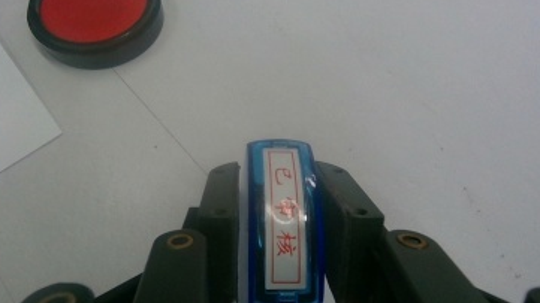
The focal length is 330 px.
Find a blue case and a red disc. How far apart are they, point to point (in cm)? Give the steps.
Blue case: pixel (284, 223), depth ≈ 8.3 cm
Red disc: pixel (84, 18), depth ≈ 16.7 cm
Difference across the image ≈ 13.1 cm
Depth difference = 16.7 − 8.3 = 8.4 cm
Distance = √(difference across the image² + depth difference²) = √(13.1² + 8.4²) = 15.6 cm
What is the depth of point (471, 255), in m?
0.14
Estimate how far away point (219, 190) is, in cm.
8.8
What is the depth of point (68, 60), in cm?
16.4
